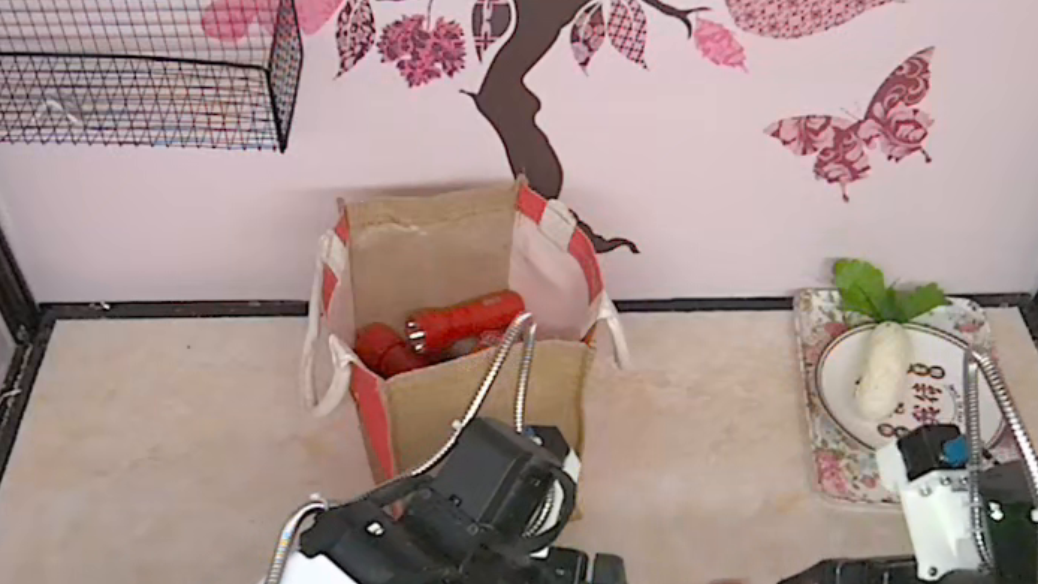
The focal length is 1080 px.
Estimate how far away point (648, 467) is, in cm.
109.7
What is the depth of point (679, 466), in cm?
109.2
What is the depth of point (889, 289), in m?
1.198
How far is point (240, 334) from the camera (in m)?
1.219
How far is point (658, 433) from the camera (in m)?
1.134
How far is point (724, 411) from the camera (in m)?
1.151
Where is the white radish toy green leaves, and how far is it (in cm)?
(890, 310), 119.1 cm
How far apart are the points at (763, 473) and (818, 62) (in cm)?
41.1
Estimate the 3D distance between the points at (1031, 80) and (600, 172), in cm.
44.0
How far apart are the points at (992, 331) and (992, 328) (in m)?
0.005
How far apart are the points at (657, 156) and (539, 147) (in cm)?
12.8
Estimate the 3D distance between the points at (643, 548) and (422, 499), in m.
0.431
